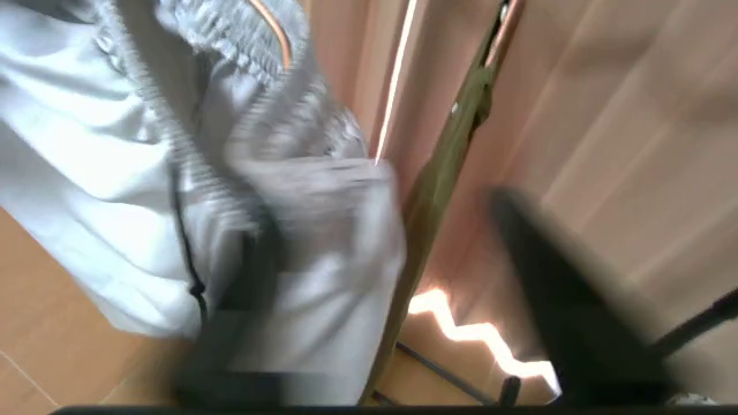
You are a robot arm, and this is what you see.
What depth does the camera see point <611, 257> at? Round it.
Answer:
83 centimeters
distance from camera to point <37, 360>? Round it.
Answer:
98 centimeters
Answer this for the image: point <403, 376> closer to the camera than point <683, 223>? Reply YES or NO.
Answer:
NO
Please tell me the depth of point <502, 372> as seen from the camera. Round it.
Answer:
110 centimeters
